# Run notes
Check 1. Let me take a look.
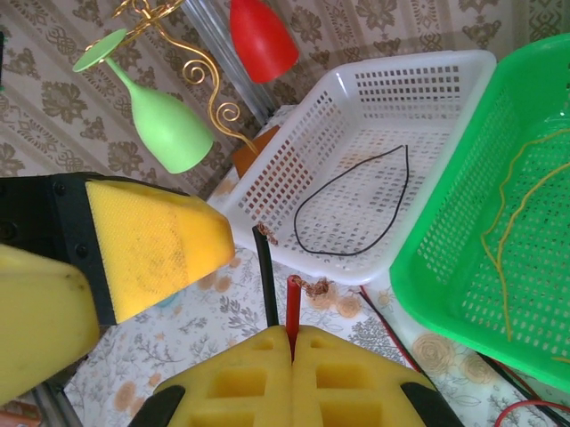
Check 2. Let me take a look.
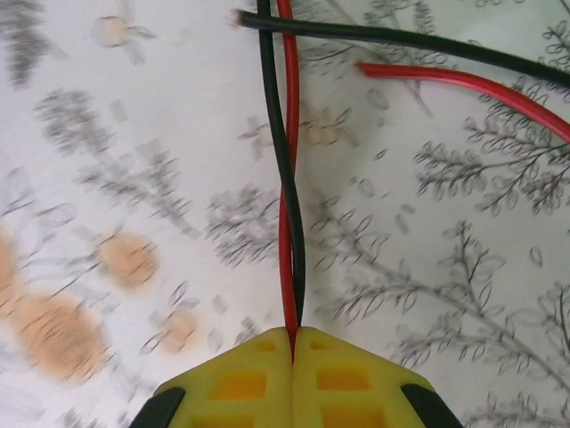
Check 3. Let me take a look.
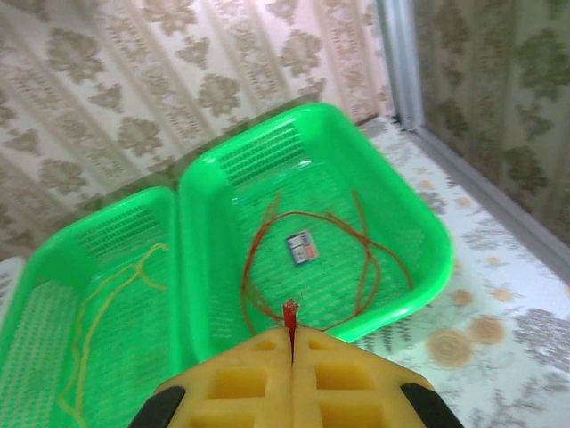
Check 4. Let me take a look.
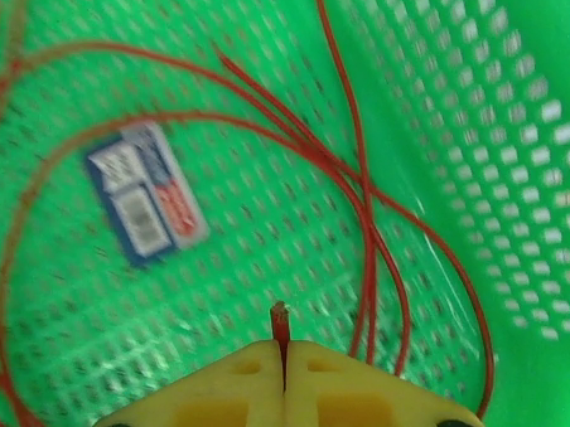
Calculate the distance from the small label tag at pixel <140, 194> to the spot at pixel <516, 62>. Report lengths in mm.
143

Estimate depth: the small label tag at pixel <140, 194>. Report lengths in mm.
199

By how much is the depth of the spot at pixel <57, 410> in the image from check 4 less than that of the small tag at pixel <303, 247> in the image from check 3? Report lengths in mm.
286

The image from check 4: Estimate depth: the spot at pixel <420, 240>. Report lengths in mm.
205

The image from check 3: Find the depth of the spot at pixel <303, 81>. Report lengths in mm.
561

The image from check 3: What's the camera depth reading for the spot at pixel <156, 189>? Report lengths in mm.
537

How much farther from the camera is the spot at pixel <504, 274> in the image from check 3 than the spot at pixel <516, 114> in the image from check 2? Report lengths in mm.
282

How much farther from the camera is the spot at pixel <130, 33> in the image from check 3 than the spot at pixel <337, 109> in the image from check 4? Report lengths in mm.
246

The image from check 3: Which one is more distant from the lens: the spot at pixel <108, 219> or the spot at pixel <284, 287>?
spot at pixel <108, 219>

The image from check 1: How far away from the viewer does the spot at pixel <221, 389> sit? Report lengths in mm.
70

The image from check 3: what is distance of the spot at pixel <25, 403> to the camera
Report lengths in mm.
421

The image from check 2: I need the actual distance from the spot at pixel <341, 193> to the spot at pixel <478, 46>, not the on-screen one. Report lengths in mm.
50

